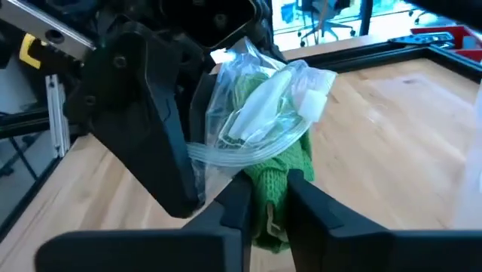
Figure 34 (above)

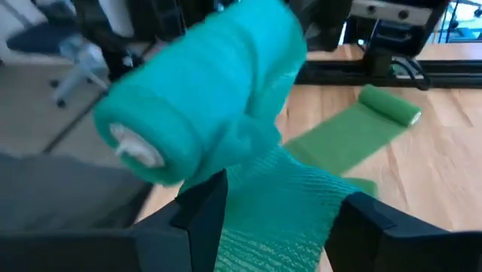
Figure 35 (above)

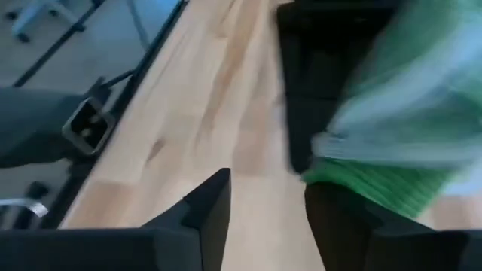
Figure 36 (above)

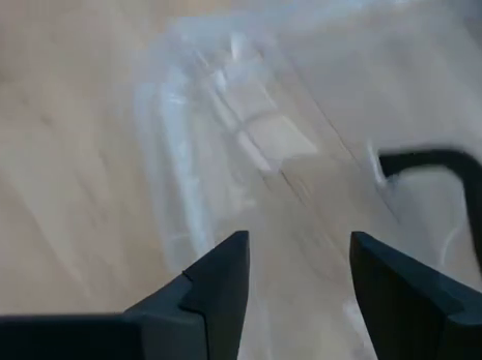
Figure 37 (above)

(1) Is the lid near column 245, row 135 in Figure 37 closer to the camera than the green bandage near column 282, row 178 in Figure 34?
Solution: Nope.
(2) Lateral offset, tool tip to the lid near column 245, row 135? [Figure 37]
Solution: Left: 2.2 centimeters.
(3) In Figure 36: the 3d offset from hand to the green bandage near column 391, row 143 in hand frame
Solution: Right: 4.0 centimeters, up: 2.4 centimeters and back: 1.9 centimeters.
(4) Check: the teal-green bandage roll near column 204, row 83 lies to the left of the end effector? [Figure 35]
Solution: Yep.
